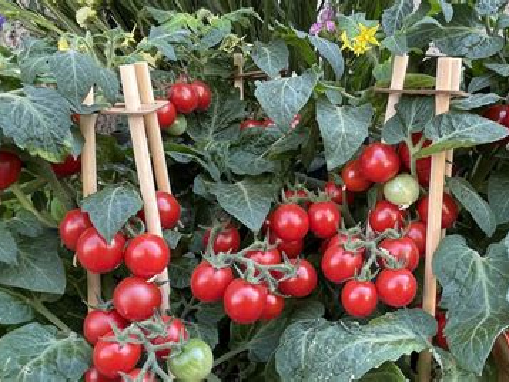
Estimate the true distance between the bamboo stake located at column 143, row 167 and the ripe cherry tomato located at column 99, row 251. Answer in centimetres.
roughly 6.3 centimetres
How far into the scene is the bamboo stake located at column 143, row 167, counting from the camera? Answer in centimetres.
roughly 60.7 centimetres
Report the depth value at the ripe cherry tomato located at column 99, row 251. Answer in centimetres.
roughly 57.9 centimetres
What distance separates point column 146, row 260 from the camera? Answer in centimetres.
roughly 58.1 centimetres
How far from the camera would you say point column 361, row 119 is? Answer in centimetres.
roughly 62.6 centimetres
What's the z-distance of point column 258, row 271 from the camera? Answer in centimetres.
roughly 60.5 centimetres
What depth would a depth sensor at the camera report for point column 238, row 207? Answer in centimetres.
roughly 62.2 centimetres
